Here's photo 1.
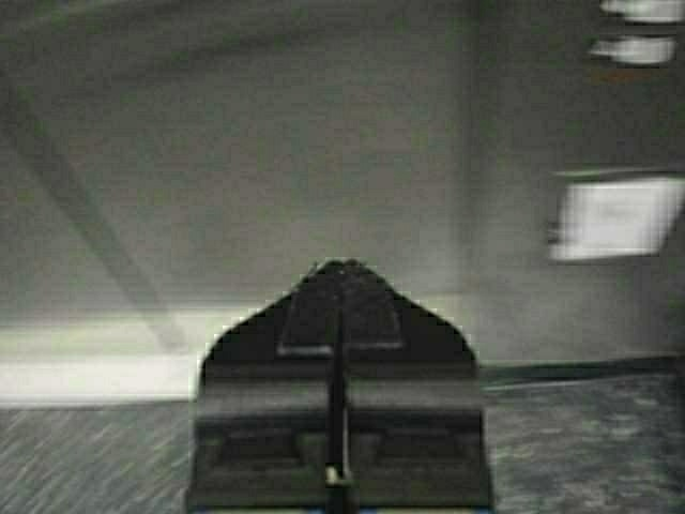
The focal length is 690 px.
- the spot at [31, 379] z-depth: 100 centimeters
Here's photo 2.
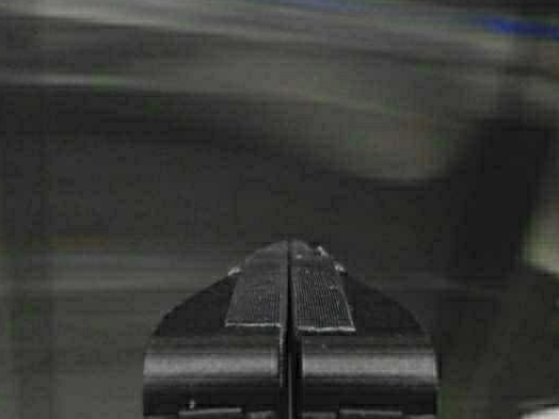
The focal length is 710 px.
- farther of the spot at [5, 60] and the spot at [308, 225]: The spot at [308, 225]
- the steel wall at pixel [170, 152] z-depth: 53 centimeters
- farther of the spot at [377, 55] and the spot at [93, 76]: The spot at [377, 55]
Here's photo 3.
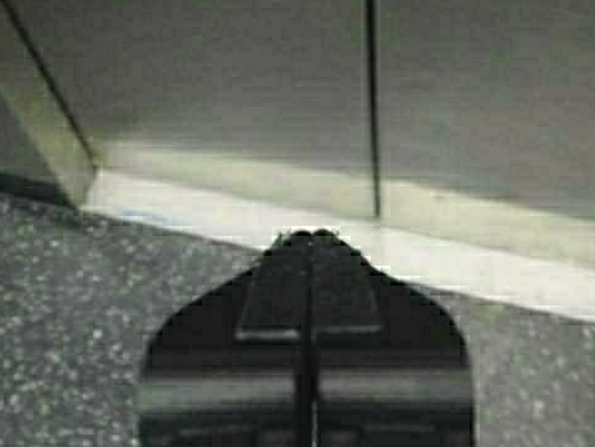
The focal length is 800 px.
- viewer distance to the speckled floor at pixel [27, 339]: 97 centimeters
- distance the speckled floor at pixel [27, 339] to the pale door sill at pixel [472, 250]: 54 centimeters
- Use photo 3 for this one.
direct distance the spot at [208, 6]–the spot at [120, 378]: 45 centimeters
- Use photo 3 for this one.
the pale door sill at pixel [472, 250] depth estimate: 92 centimeters
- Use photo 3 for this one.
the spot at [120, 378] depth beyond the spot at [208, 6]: 21 centimeters
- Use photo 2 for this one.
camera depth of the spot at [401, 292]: 67 centimeters
